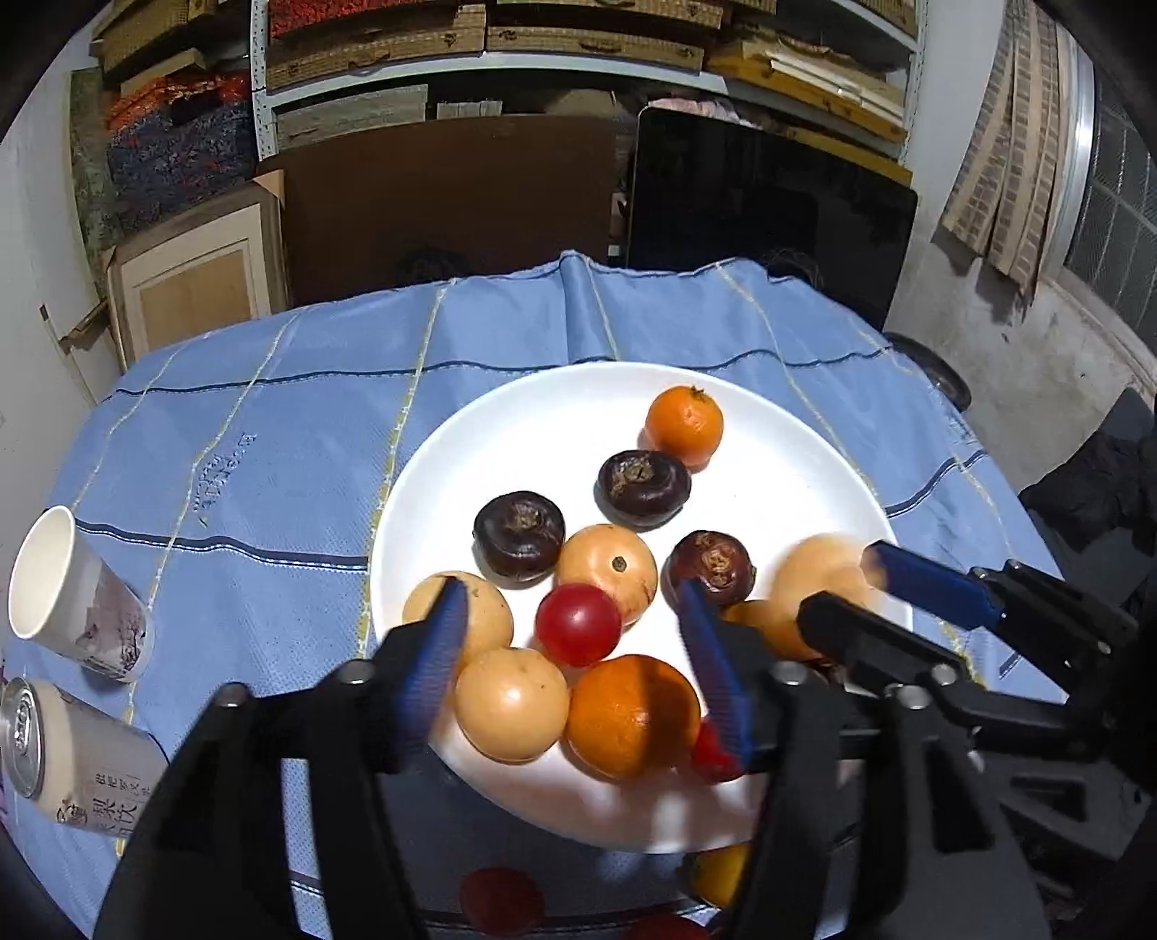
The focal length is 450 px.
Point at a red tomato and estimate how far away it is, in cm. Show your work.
Pixel: (576, 621)
Opposite edges: (534, 625), (621, 625)
Size in the image = 621 - 534 = 87 px
Physical size ≈ 3.0 cm
Depth = focal length × physical size / size in the image = 450 × 3.0 / 87 = 15.5 cm
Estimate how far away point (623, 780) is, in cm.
13.5
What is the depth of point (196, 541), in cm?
19.5
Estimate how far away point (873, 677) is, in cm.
8.2
